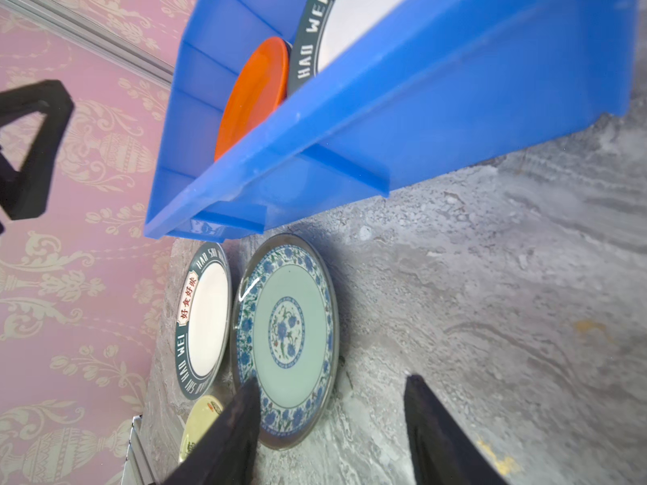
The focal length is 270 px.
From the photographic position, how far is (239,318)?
0.28 metres

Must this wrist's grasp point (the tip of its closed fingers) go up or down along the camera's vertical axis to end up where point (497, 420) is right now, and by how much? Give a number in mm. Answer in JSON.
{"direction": "down", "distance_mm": 23}

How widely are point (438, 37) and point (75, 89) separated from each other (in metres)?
0.78

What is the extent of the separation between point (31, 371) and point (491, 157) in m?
0.75

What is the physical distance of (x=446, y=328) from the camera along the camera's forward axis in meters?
0.14

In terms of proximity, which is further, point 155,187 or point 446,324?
point 155,187

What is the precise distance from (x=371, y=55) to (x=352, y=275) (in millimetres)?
143

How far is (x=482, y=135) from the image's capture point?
0.11 m

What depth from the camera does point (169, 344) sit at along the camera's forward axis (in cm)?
49.0

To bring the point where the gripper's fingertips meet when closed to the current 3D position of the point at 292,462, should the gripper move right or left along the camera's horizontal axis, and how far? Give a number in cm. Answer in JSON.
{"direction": "left", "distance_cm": 2.5}

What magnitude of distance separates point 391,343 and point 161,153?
11.89 inches

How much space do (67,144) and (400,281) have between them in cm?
71.0

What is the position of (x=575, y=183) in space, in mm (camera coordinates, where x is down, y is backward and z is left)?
(-23, -108, -103)

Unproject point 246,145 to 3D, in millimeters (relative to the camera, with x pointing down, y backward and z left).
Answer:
(-39, -117, 33)

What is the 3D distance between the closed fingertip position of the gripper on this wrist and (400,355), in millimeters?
74

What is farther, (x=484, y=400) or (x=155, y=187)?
(x=155, y=187)

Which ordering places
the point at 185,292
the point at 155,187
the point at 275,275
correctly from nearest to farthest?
the point at 275,275, the point at 155,187, the point at 185,292

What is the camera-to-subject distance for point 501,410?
0.381 ft

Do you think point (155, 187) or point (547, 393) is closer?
point (547, 393)

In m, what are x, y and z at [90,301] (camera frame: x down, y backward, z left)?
(0.110, -0.563, 0.466)

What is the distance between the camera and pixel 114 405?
0.58 m

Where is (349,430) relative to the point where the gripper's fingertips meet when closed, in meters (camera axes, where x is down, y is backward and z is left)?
(0.062, -0.079, -0.015)

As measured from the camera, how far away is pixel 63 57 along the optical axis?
558 millimetres

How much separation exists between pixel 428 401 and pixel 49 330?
706 millimetres

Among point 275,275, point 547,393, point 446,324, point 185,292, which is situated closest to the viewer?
point 547,393

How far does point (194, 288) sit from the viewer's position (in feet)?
1.35

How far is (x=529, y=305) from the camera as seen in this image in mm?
114
